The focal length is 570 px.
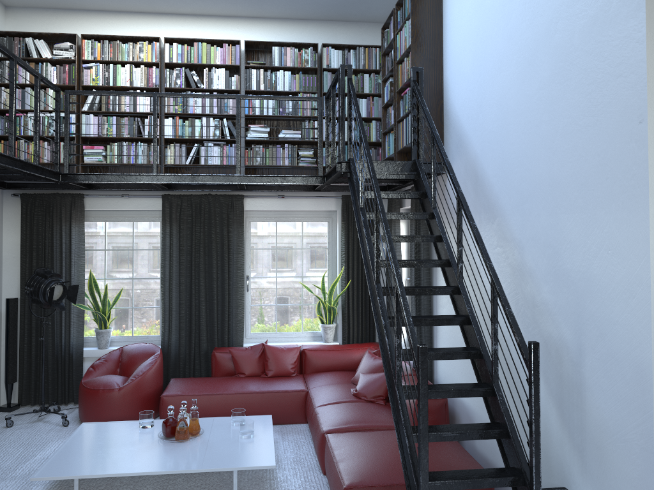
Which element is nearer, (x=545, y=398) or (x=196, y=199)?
(x=545, y=398)

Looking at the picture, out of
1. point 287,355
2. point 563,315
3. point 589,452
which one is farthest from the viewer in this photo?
point 287,355

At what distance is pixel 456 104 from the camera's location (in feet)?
15.3

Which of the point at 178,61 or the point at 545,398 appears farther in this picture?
the point at 178,61

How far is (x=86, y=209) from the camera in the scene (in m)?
6.54

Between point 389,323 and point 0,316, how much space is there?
5014mm

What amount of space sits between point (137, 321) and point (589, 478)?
526 cm

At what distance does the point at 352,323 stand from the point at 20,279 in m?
3.81

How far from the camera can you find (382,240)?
4.11 m

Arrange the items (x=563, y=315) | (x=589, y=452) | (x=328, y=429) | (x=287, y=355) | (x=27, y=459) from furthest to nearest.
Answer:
1. (x=287, y=355)
2. (x=27, y=459)
3. (x=328, y=429)
4. (x=563, y=315)
5. (x=589, y=452)

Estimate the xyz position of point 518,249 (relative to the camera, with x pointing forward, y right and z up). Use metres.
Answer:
(3.55, 1.20, -0.17)

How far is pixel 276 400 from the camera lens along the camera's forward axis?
18.5 ft

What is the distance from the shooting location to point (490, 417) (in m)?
3.25

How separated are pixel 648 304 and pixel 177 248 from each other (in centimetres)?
518

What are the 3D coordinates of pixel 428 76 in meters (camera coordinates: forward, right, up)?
(4.97, 0.89, 1.28)

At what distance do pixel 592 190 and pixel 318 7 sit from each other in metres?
4.64

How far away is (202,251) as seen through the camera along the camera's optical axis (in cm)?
654

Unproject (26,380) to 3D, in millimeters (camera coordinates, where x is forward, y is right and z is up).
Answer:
(6276, -3333, -1757)

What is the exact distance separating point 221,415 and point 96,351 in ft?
6.12

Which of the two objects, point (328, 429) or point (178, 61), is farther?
point (178, 61)

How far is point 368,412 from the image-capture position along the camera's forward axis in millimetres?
4780

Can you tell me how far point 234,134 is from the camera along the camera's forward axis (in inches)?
255

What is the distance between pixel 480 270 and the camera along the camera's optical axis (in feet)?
13.7
